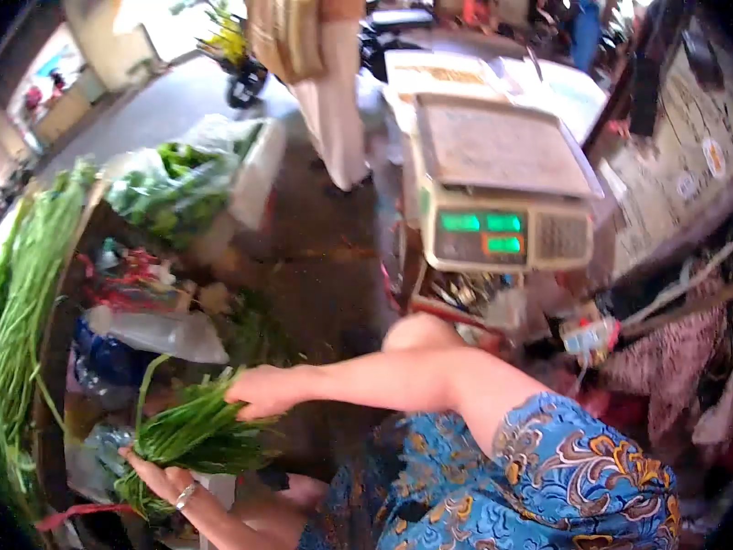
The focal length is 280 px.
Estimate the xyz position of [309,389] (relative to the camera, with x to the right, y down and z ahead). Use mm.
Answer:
(-73, 146, 332)

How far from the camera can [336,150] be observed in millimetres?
909

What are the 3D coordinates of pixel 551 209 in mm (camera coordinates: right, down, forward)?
(298, -106, 375)

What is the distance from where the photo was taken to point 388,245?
3.602 feet

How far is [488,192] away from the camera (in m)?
0.38

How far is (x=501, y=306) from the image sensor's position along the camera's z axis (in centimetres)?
56.6

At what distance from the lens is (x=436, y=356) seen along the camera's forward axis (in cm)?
30.8

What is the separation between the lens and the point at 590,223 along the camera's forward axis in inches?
14.76

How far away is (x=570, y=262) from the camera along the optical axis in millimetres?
391

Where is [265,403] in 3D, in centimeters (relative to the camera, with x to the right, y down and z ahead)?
(-13.8, 17.4, 33.7)

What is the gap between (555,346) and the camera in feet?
1.93

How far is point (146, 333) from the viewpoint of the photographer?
502mm
